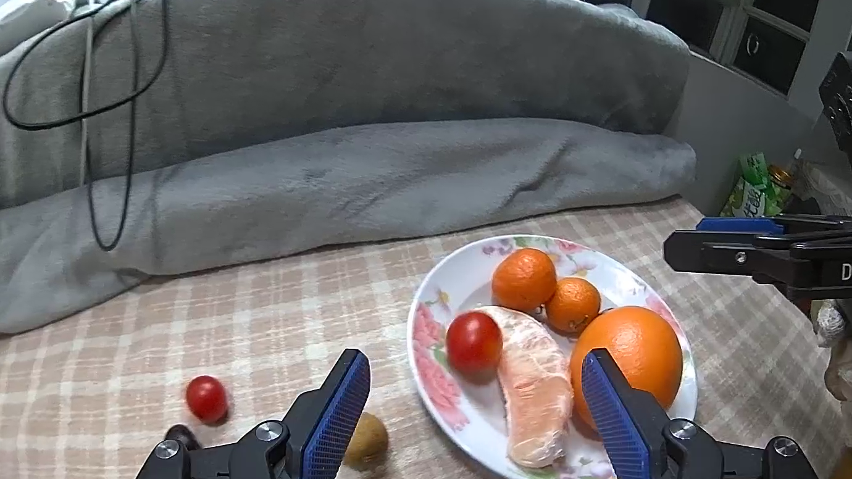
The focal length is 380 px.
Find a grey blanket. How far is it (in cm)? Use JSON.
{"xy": [382, 180], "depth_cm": 27.5}
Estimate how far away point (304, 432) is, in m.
0.074
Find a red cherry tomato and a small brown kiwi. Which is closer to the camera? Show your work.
Red cherry tomato: pixel (475, 342), depth ≈ 19.0 cm
Small brown kiwi: pixel (368, 445), depth ≈ 15.6 cm
Depths: 15.6 < 19.0
Closer: small brown kiwi
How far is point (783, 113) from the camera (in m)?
0.605
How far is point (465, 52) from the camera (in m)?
0.277
